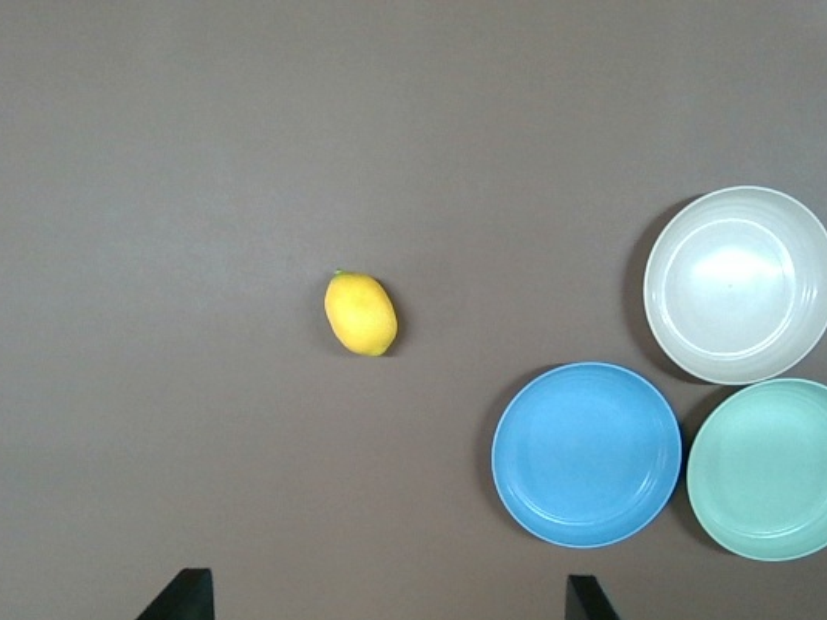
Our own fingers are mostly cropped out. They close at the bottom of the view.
Relative to the jaws, the side-to-side position of the lemon is 0.054m left.
Depth-wise, along the approach, the lemon lies in front of the fingers by 0.402m.
Looking through the wrist camera, the vertical separation between the gripper's forward line and the lemon is 0.090m up.
